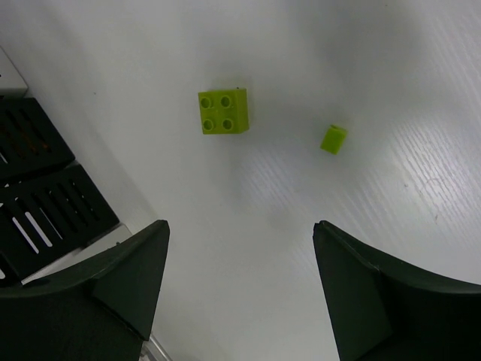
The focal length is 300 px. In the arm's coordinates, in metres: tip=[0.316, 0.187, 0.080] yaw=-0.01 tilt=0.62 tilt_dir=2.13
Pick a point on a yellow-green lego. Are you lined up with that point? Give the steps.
Yellow-green lego: at (224, 116)
Where the gripper would land, going straight down: (286, 172)
Offset right in the picture ≈ -0.043 m
Offset up in the picture ≈ 0.045 m
Picture right, in the arm's axes = (cos(yaw), sin(yaw)) = (cos(-0.01), sin(-0.01)) = (1.000, -0.010)
Picture up, in the arm's axes = (-sin(yaw), cos(yaw)) = (0.010, 1.000)
Move = offset right * picture right + offset up * picture up = -0.043 * (1.000, -0.010) + 0.045 * (0.010, 1.000) = (-0.043, 0.045) m
Goal = tip + move = (0.316, 0.187) + (-0.043, 0.045) = (0.273, 0.232) m
Distance to move = sqrt((-0.043)^2 + 0.045^2) = 0.062 m
Lined up (within 0.02 m)? 0.062 >= 0.02, so no
